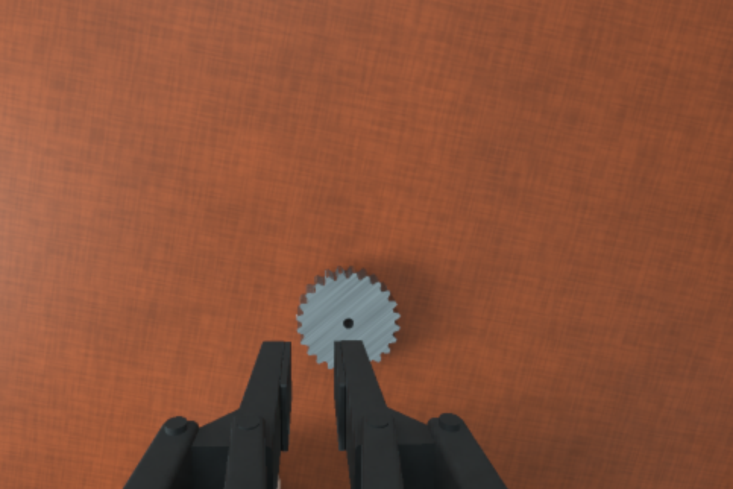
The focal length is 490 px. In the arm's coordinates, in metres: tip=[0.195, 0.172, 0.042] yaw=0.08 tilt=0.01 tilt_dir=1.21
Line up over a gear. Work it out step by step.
Gear: pixel (346, 302)
Going straight down, the gripper lands at: (310, 277)
Gap right in the image ~ 0.017 m
Gap up in the image ~ -0.008 m
Image right, in the arm's axes = (cos(yaw), sin(yaw)) = (cos(0.08), sin(0.08)) = (0.997, 0.080)
Image up, in the arm's axes = (-sin(yaw), cos(yaw)) = (-0.080, 0.997)
Move = gap right * image right + gap up * image up = 0.017 * (0.997, 0.080) + (-0.008) * (-0.080, 0.997) = (0.018, -0.007) m
New position = tip + move = (0.195, 0.172) + (0.018, -0.007) = (0.213, 0.165) m
Length of the move = sqrt(0.018**2 + (-0.007)**2) = 0.019 m
Lined up before the move (within 0.02 m)? 0.019 < 0.02, so yes
